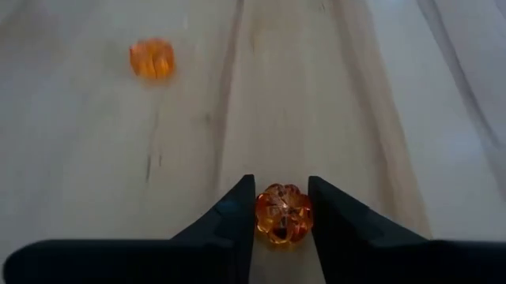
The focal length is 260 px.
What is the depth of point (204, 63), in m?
0.133
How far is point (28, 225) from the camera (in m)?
0.090
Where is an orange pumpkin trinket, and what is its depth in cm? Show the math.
Pixel: (283, 214)
Endpoints: (284, 184), (284, 244)
Size in the image = 244 - 184 = 60 px
True size ≈ 2.2 cm
Depth = focal length * true size / size in the image = 260 * 2.2 / 60 = 9.5 cm
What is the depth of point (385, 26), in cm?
16.6
